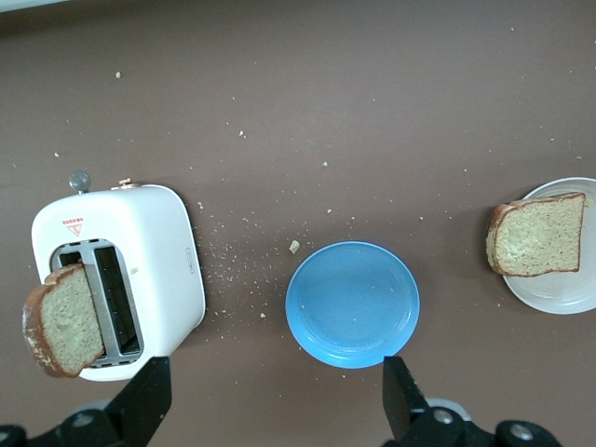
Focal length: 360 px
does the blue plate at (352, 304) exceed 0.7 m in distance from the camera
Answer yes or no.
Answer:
no
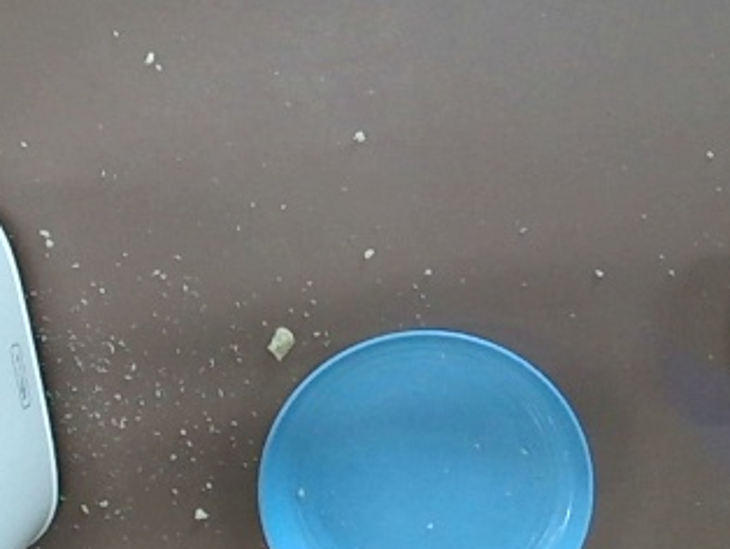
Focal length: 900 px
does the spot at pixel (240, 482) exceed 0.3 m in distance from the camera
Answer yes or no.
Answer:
yes
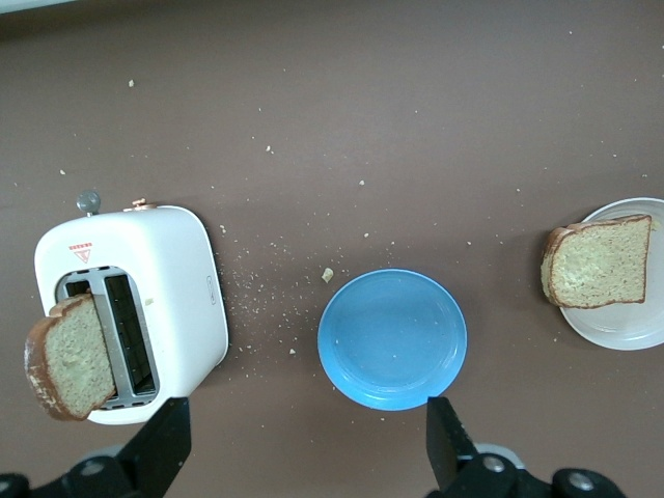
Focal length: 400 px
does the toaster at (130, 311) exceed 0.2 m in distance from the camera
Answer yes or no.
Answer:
yes
